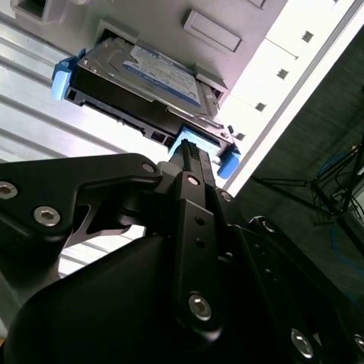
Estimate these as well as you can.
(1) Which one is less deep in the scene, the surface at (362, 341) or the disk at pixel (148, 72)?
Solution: surface at (362, 341)
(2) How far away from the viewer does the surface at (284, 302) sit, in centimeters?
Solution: 8
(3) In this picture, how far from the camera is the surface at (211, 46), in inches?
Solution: 11
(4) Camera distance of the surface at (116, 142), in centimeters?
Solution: 35
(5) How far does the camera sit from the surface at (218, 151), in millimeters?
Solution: 186
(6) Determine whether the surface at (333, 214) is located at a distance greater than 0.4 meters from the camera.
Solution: Yes
